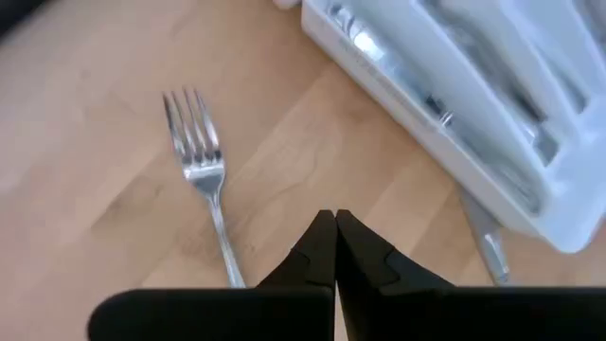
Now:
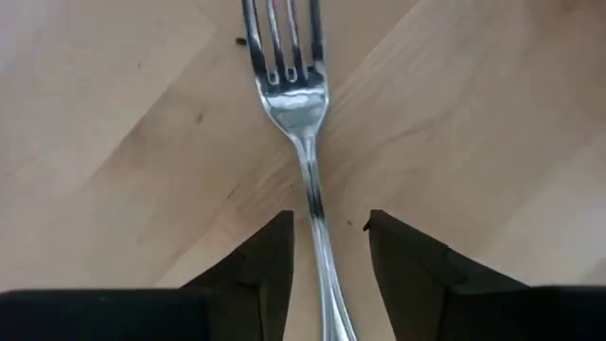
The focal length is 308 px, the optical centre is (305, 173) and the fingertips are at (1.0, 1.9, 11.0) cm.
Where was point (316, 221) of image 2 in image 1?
[225, 246]
